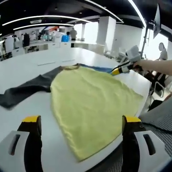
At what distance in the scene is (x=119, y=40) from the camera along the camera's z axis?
395.3 cm

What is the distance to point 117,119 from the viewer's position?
0.654 feet

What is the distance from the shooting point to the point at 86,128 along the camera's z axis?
0.167 meters

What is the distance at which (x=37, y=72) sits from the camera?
34.6 centimetres

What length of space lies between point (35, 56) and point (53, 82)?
0.542 metres

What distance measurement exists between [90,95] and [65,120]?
125mm

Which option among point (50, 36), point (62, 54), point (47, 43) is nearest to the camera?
point (62, 54)

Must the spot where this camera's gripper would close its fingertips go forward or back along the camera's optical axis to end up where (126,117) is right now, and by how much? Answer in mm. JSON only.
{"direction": "back", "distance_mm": 32}

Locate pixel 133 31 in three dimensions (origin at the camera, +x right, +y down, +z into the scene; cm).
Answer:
(295.4, -319.6, 298.8)

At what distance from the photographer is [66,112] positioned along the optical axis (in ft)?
0.644

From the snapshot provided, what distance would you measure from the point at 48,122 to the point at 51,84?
16.2 centimetres

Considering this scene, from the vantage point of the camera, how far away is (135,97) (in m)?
0.292

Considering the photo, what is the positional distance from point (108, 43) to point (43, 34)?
4626 millimetres

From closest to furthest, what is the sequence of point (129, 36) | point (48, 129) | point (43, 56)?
point (48, 129), point (43, 56), point (129, 36)

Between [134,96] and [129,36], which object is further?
[129,36]

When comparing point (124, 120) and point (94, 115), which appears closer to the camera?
point (124, 120)

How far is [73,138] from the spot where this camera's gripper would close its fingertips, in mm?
75

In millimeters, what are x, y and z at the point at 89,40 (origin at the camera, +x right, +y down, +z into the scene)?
(325, -3359, 4843)

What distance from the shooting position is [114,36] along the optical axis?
4071 millimetres

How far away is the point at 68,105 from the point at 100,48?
343.2 cm

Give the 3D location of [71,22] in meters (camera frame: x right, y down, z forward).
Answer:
(-1.137, -5.617, 4.888)

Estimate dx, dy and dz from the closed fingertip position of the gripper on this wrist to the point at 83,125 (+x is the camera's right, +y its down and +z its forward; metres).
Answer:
(0.006, 0.052, 0.048)

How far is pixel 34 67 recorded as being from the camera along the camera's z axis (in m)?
0.401

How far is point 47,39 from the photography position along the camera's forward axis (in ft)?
13.169

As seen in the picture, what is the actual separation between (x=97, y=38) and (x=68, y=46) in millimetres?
2644

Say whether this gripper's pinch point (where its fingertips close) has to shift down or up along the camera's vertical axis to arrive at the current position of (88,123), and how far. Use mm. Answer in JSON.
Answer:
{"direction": "down", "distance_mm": 49}
